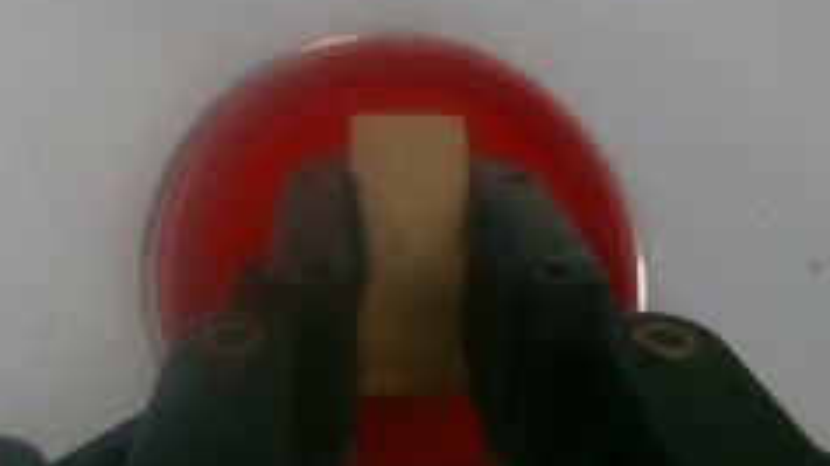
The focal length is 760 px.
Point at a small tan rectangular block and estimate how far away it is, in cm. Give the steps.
Pixel: (411, 243)
Edge pixels: (409, 117), (409, 397)
Size in pixels = 397 − 117 = 280 px
True size ≈ 3.5 cm
Depth = focal length × true size ÷ size in pixels = 760 × 3.5 ÷ 280 = 9.5 cm
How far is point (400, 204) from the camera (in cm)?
9.5
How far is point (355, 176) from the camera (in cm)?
9.6
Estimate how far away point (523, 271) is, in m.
0.076
